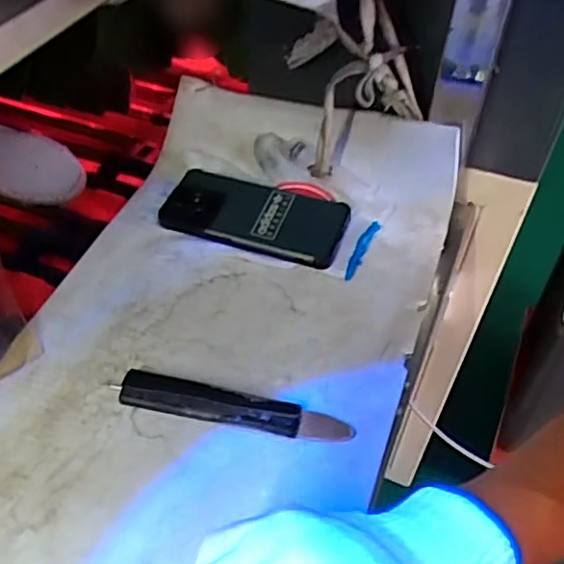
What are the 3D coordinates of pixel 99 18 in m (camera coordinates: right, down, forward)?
(-0.187, -0.269, 0.627)

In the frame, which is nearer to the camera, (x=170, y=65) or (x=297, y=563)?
(x=297, y=563)

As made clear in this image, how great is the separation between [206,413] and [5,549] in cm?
15.2

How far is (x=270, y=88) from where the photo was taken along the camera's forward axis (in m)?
0.611

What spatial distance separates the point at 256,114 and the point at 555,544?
46.4 centimetres

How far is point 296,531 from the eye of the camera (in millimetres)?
282

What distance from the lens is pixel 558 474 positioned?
1.116ft

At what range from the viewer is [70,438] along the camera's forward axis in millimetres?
423

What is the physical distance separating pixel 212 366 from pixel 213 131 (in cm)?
27.9

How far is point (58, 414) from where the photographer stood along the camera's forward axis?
435 mm

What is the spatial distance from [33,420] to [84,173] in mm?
311

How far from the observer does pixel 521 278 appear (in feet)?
4.253

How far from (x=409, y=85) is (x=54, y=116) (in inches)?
18.01

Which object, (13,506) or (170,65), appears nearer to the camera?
(13,506)

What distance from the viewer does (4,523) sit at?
0.382 metres

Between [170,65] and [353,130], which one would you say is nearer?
[353,130]

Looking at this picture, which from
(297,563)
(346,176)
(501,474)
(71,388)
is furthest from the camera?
(346,176)

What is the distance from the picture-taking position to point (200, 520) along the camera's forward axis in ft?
1.278

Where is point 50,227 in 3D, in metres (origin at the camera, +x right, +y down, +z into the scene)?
(-0.243, -0.057, 0.637)

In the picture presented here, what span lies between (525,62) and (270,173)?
0.800ft

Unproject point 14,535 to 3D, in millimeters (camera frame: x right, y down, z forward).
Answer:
(-169, 161, 378)

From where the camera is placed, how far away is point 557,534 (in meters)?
0.318

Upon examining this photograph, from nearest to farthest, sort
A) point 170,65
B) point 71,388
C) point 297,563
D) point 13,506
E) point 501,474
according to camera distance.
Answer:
point 297,563 → point 501,474 → point 13,506 → point 71,388 → point 170,65
